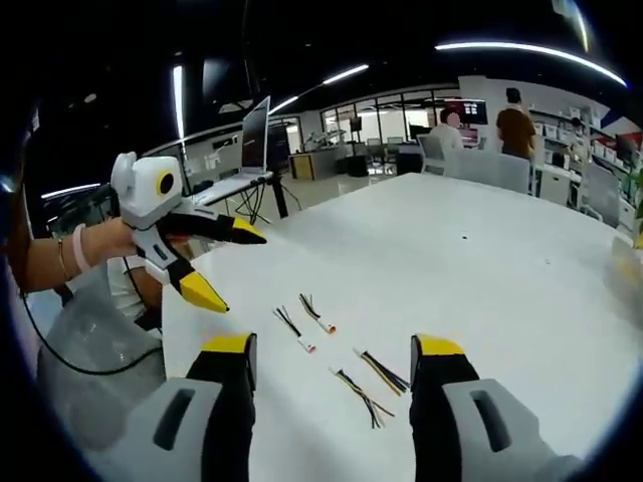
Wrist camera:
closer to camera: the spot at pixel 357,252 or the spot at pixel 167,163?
The spot at pixel 167,163.

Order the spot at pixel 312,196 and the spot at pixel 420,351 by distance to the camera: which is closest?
The spot at pixel 420,351.

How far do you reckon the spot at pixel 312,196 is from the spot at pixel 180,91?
11.2 ft.

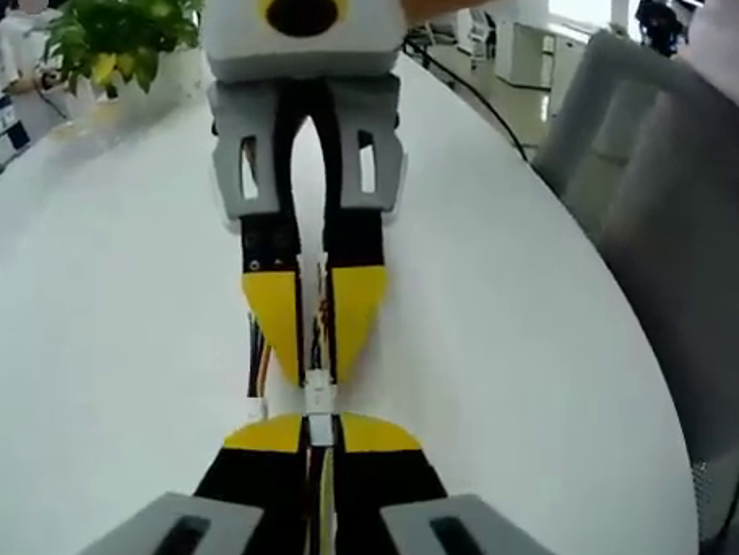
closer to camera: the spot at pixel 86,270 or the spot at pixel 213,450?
The spot at pixel 213,450.

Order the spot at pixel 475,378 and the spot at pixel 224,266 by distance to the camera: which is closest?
The spot at pixel 475,378.

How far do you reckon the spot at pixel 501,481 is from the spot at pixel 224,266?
0.7 ft.

